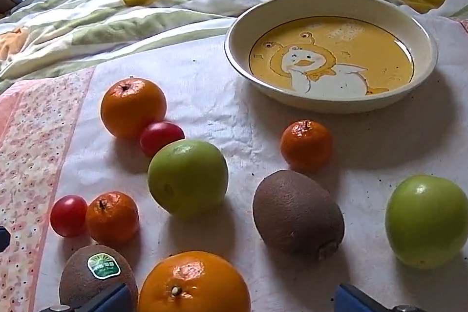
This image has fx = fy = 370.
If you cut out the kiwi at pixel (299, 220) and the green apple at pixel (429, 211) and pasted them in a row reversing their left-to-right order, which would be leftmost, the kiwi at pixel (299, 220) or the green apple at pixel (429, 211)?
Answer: the green apple
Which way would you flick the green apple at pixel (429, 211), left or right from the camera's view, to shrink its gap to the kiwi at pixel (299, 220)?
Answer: left
